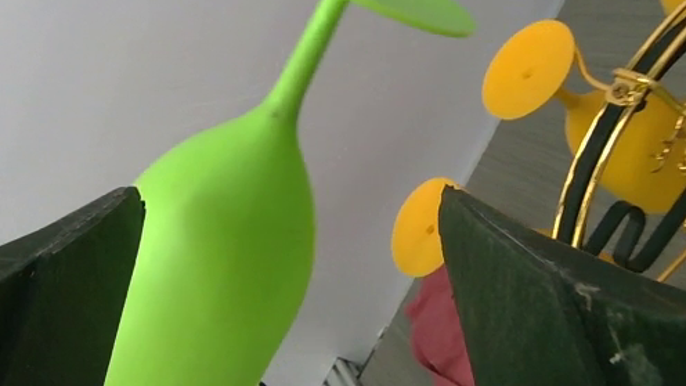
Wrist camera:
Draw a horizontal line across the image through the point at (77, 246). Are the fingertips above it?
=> yes
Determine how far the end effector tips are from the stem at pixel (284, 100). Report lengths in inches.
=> 1.4
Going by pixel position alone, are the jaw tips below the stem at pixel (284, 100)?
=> yes
